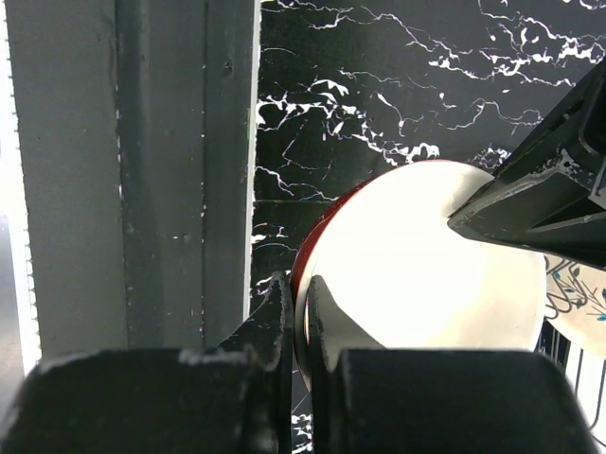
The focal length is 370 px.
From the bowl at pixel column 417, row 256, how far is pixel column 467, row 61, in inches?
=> Roughly 11.9 inches
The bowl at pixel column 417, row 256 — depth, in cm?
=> Roughly 17.6 centimeters
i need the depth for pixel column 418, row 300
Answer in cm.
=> Roughly 18.2 centimeters
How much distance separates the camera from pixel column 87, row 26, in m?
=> Roughly 0.239 meters
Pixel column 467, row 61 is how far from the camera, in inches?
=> Roughly 15.0 inches
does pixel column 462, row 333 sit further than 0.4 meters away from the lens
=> Nope
